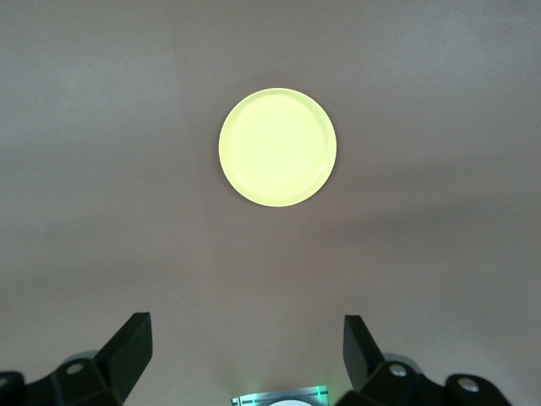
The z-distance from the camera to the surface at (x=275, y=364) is 63 cm.
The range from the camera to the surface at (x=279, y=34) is 48 cm.
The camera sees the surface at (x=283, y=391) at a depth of 65 cm.
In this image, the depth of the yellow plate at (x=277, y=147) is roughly 52 cm.
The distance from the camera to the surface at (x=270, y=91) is 49 cm.
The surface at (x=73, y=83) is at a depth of 49 cm.
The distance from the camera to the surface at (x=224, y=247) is 57 cm.
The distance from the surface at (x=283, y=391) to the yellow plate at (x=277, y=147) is 48 cm.
